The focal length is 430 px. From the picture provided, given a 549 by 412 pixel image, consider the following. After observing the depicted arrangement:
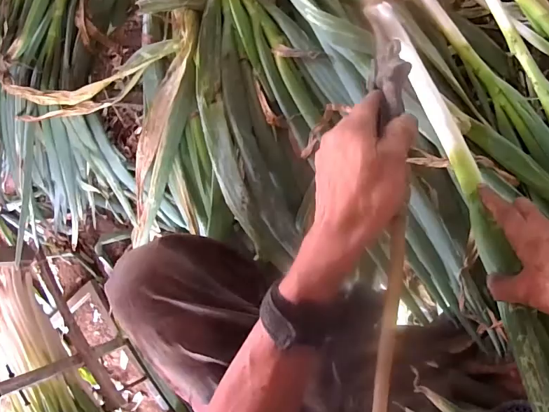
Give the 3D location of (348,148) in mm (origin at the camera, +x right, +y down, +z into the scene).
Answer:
(56, -44, 325)

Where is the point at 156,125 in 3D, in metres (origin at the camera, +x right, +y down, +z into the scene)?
(-0.187, -0.119, 0.648)

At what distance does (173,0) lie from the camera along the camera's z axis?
607 mm

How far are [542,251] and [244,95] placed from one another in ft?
1.444

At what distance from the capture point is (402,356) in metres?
0.488

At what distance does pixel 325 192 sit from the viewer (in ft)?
1.119

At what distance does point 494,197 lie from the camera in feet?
1.238

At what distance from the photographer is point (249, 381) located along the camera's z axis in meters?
0.319

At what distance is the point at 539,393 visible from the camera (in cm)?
30.4

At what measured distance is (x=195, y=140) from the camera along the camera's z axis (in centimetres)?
65.0

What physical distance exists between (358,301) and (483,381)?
0.689 feet

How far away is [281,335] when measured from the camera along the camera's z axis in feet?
1.019

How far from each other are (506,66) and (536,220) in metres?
0.309

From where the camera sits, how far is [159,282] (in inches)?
17.56

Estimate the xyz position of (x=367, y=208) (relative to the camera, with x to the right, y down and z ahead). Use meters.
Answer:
(0.068, 0.002, 0.311)
